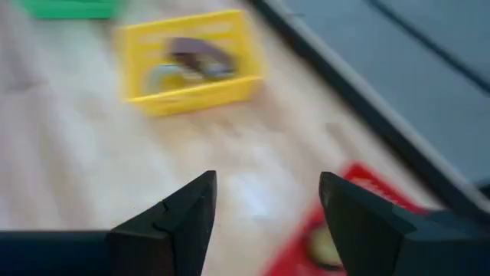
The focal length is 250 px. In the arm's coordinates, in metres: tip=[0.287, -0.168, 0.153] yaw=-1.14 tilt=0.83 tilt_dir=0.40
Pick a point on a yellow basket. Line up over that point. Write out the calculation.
Yellow basket: at (217, 27)
Where the gripper would land: (250, 231)
Offset right in the picture ≈ -0.045 m
Offset up in the picture ≈ 0.246 m
Picture right, in the arm's axes = (cos(yaw), sin(yaw)) = (cos(-1.14), sin(-1.14)) = (0.418, -0.909)
Picture up, in the arm's axes = (-sin(yaw), cos(yaw)) = (0.909, 0.418)
Move = offset right · picture right + offset up · picture up = -0.045 · (0.418, -0.909) + 0.246 · (0.909, 0.418) = (0.205, 0.144) m
Target = tip + move = (0.287, -0.168) + (0.205, 0.144) = (0.492, -0.024) m
Distance to move = √(0.205² + 0.144²) = 0.251 m
Lined up already (within 0.02 m)? 0.251 ≥ 0.02, so no
